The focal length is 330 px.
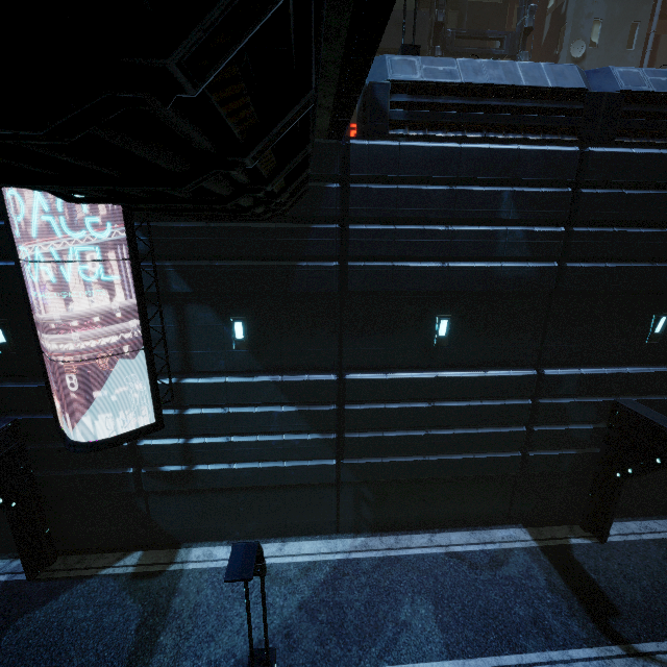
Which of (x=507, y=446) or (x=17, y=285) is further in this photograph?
(x=507, y=446)

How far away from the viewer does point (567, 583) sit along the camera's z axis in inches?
387

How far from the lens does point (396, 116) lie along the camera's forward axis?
8.16m

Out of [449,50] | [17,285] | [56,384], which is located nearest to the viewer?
[17,285]

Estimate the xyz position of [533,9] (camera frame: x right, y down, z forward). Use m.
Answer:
(9.71, -15.74, 16.22)

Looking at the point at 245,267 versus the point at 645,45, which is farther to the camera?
the point at 645,45

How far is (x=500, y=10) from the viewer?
1923 centimetres

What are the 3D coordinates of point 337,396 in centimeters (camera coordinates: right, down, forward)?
(11, 183, 969)

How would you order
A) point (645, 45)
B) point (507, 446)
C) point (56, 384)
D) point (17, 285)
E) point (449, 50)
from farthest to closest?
point (645, 45)
point (449, 50)
point (507, 446)
point (56, 384)
point (17, 285)

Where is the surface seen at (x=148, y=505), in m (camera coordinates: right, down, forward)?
(-5.89, 5.50, 10.62)

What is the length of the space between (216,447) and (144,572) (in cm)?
444

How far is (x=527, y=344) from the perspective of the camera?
989 cm

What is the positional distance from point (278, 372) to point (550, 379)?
26.7ft

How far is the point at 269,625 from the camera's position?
28.5ft

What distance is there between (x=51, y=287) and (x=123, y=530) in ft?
25.6

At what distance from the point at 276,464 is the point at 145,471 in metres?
3.84

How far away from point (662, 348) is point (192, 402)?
46.6 feet

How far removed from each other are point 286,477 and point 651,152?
13.2m

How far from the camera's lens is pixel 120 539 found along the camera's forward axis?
1070 centimetres

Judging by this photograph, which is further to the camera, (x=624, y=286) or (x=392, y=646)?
(x=624, y=286)

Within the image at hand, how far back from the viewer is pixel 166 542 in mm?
10867

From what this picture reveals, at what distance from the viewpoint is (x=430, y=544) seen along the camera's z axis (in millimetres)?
11016

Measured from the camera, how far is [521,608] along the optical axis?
915 centimetres
